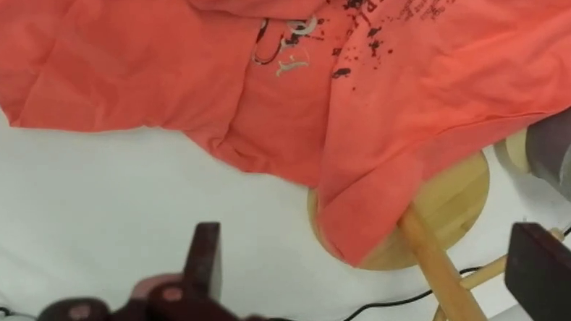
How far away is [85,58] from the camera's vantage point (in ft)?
1.224

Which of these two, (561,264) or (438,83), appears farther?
(438,83)

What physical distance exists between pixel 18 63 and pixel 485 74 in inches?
13.57

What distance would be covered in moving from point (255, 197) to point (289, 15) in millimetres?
164

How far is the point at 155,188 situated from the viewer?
0.446 metres

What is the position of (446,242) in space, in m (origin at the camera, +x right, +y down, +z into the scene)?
(0.150, 0.077, 0.501)

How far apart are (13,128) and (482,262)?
45.4cm

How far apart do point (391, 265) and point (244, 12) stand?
11.03 inches

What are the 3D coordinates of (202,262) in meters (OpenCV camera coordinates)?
(-0.020, 0.025, 0.129)

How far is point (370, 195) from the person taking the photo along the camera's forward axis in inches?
17.07

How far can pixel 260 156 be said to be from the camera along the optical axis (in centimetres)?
43.6

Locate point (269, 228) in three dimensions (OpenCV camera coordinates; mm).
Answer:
(-15, 62, 485)

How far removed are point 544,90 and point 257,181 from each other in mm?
235

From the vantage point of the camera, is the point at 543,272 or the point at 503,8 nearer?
the point at 543,272

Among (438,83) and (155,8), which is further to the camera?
(438,83)

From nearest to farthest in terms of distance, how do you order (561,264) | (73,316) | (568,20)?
1. (73,316)
2. (561,264)
3. (568,20)

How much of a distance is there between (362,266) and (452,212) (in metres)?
0.097

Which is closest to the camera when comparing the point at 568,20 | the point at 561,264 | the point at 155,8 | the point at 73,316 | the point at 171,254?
the point at 73,316

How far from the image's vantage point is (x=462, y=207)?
48.9cm

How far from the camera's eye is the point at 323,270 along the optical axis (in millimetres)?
522

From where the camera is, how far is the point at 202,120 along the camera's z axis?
40.1 cm

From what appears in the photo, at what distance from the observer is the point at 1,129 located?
0.403 metres

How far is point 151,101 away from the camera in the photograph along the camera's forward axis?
391mm
